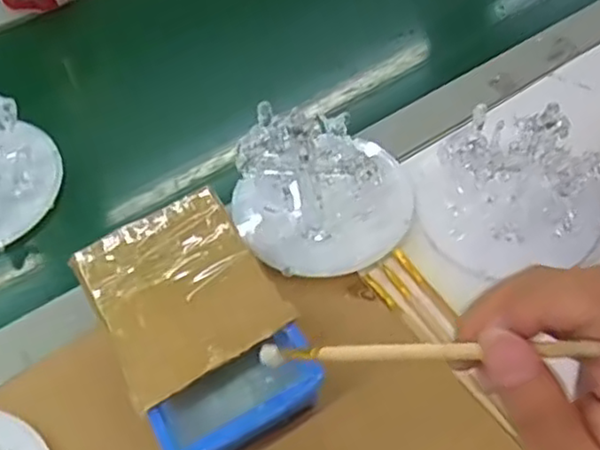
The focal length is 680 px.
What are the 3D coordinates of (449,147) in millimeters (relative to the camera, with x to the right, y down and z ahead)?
(102, -53, 458)

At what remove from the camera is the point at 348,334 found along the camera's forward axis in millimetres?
452

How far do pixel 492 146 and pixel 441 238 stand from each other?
4.51 inches

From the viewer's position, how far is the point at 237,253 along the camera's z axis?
1.372 ft

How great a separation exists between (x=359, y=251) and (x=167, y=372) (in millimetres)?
163

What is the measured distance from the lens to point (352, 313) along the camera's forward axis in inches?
17.97

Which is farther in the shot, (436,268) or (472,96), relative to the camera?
(472,96)

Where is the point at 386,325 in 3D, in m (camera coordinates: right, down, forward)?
(0.058, 0.067, 0.449)

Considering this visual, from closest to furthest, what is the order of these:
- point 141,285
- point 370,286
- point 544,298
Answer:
point 544,298 → point 141,285 → point 370,286

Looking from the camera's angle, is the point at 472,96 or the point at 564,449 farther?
the point at 472,96

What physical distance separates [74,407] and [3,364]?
2.51 inches

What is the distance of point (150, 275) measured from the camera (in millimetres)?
414

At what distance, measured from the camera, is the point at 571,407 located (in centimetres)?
21.4

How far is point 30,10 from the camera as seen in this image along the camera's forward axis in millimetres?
640

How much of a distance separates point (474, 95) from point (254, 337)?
31.6cm

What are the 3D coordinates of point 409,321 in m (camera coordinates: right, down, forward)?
(0.072, 0.064, 0.447)

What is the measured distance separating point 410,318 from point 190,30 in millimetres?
599

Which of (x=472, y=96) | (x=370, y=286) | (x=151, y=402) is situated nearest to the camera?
(x=151, y=402)

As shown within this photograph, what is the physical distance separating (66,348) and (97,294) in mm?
67

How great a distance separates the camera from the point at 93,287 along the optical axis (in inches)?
16.28

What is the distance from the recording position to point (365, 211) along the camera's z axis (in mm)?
469

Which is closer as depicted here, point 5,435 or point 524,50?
point 5,435

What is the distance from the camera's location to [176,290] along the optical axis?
406 millimetres
